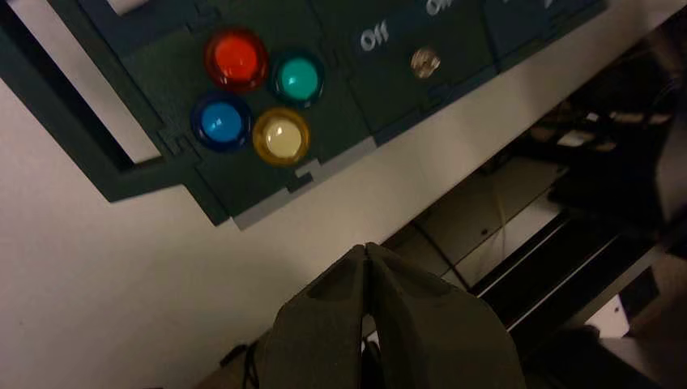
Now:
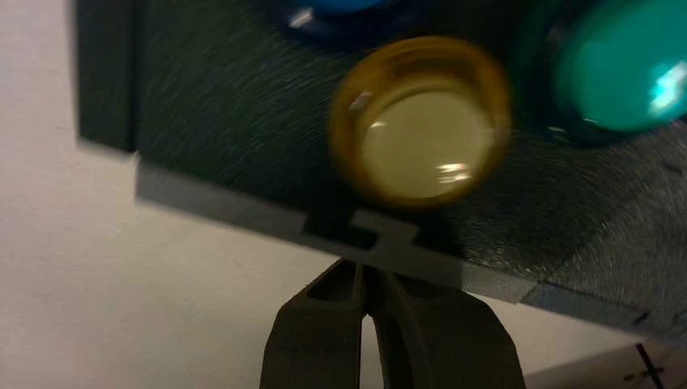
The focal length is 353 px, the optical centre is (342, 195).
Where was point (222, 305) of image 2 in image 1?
[51, 213]
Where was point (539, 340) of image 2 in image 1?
[342, 222]
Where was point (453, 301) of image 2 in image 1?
on the gripper
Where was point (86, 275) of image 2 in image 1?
out of view
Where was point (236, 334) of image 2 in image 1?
[69, 251]
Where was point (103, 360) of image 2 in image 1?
out of view
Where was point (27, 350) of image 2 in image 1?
out of view
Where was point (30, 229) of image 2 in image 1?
out of view
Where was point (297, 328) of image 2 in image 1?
on the gripper
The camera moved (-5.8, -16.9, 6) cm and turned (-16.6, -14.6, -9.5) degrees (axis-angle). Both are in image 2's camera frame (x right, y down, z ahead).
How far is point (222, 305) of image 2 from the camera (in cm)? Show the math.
Match in image 1: (51, 213)
Lens distortion: small
With the camera's turn undone = (51, 213) rotated by (16.6, 14.6, 9.5) degrees = (178, 78)
Shift in y = 78 − 305 = -227 px
Pixels from centre = 78 − 195 = -117 px
Depth = (focal length × move down − pixels from centre × move ahead) ÷ shift = (353 × (-16.9) − (-117) × 6) ÷ (-227) = (-5965.7 − (-702)) ÷ (-227) = -5263.7 ÷ (-227) = 23.2 cm
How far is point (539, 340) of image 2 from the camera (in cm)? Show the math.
Match in image 1: (342, 222)
Lens distortion: small
With the camera's turn undone = (342, 222) rotated by (16.6, 14.6, 9.5) degrees = (439, 125)
Shift in y = 125 − 340 = -215 px
Pixels from centre = 125 − 195 = -70 px
Depth = (focal length × move down − pixels from centre × move ahead) ÷ shift = (353 × (-16.9) − (-70) × 6) ÷ (-215) = (-5965.7 − (-420)) ÷ (-215) = -5545.7 ÷ (-215) = 25.8 cm
